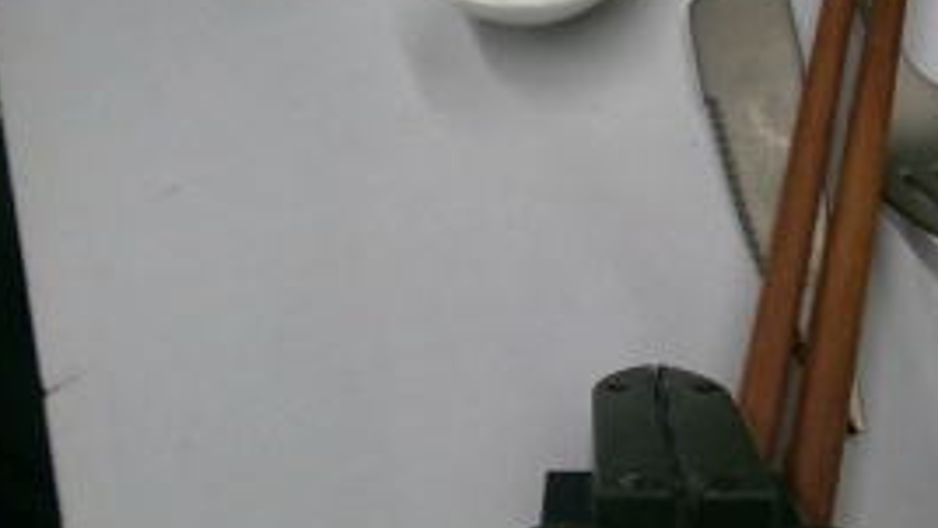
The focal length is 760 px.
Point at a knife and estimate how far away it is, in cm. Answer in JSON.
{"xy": [743, 40], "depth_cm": 15.4}
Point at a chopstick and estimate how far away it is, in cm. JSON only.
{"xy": [817, 449], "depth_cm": 10.7}
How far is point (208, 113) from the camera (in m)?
0.166
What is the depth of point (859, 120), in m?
0.139
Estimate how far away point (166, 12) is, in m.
0.181
